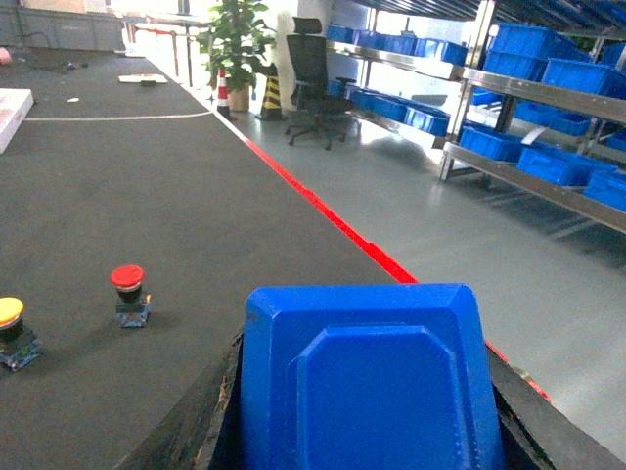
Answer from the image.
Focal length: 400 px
Q: What's the camera's distance to the spot at pixel [167, 392] in centimetres?
A: 43.8
Q: Give an estimate of the distance between the spot at pixel [324, 414] and the spot at pixel [223, 156]. In centimetres, please.
A: 111.2
Q: How far is the spot at pixel [187, 304] from the spot at pixel [47, 393] in centimetres?
A: 19.1
